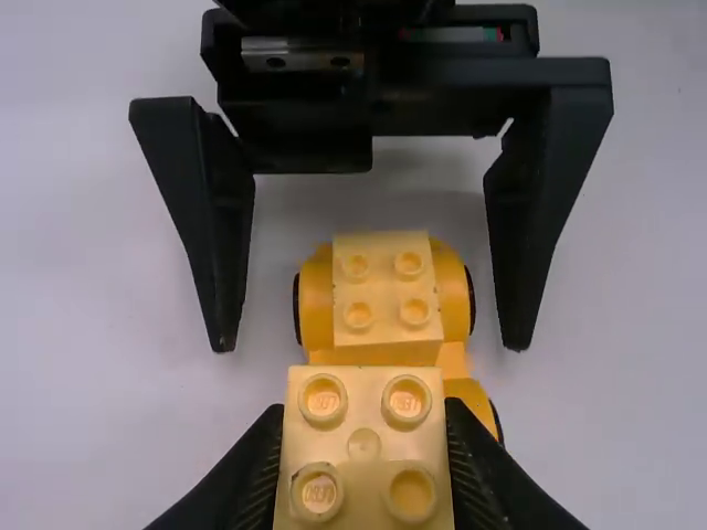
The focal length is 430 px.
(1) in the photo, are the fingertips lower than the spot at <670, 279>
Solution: Yes.
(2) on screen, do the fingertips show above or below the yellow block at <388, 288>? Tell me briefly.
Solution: The fingertips appear below the yellow block at <388, 288> in the picture.
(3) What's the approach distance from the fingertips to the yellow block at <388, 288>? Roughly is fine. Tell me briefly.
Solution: Estimated 0.04 m.
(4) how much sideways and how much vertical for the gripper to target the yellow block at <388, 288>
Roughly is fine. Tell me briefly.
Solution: Move 0.01 m right and 0.01 m up to align with the yellow block at <388, 288>.
